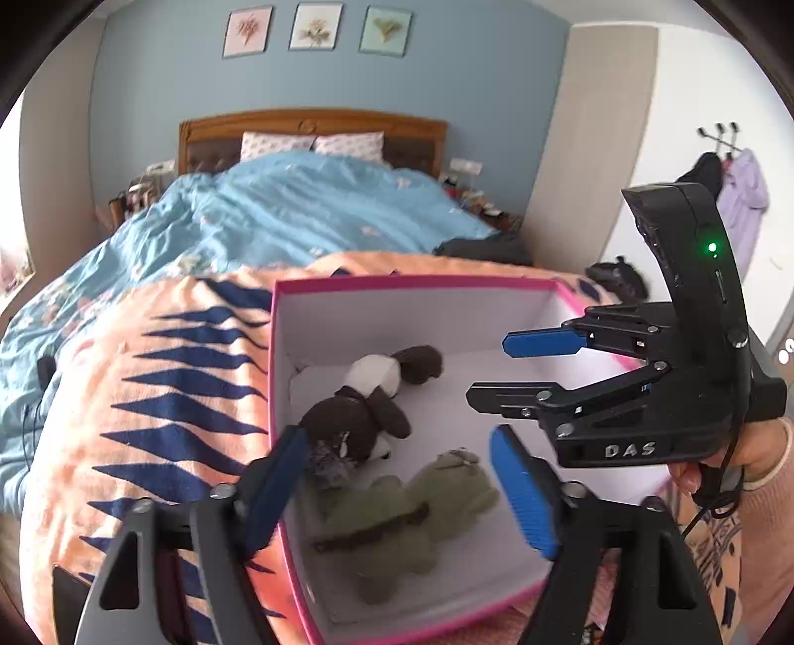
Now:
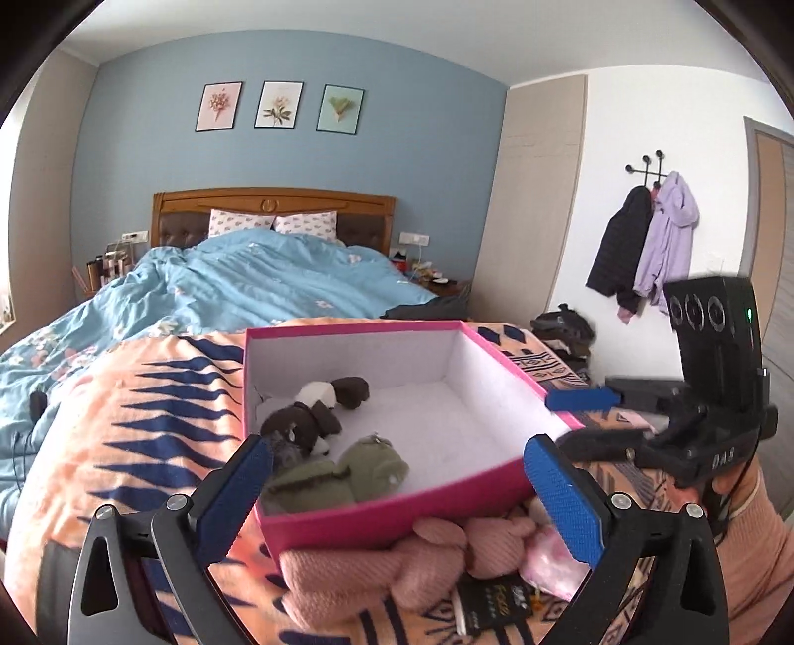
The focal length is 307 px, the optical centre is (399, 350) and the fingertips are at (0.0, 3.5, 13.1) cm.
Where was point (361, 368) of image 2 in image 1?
[428, 328]
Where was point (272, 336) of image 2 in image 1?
[311, 290]
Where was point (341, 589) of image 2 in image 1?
out of view
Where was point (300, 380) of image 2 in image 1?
[350, 344]
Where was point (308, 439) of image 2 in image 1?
[365, 447]
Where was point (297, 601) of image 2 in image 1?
out of view
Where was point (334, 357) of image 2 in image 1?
[397, 314]
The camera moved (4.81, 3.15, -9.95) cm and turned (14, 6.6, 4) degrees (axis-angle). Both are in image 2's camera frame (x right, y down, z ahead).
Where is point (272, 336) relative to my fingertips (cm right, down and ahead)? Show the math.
Match in image 1: (311, 290)
Lens distortion: small
Corrected for the turn = (311, 290) rotated by (-14, -6.6, -4) degrees = (271, 373)
Parallax in y = 373 - 336 = 37 px
Pixels from centre = 373 - 350 = 23 px
Depth = (focal length * move down - pixels from centre * move ahead) / parallax = (307 * 3.15 - 23 * (-9.95)) / 37 = (967.05 - (-228.85)) / 37 = 1195.9 / 37 = 32.3 cm
Right of the camera ≈ -14.3 cm
Down from the camera ≈ -1.6 cm
Offset = (right, down, depth) - fingertips = (-14.3, -1.6, 32.3) - (0.0, 3.5, 13.1) = (-14.3, -5.1, 19.2) cm
Between the fingers? no
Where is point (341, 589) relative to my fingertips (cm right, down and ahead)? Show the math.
Match in image 1: out of view, so can't triangulate
Depth ≈ 15.1 cm
Right of the camera ≈ -3.7 cm
Down from the camera ≈ 15.4 cm
Offset = (right, down, depth) - fingertips = (-3.7, 15.4, 15.1) - (0.0, 3.5, 13.1) = (-3.7, 11.9, 2.0) cm
Between the fingers? no
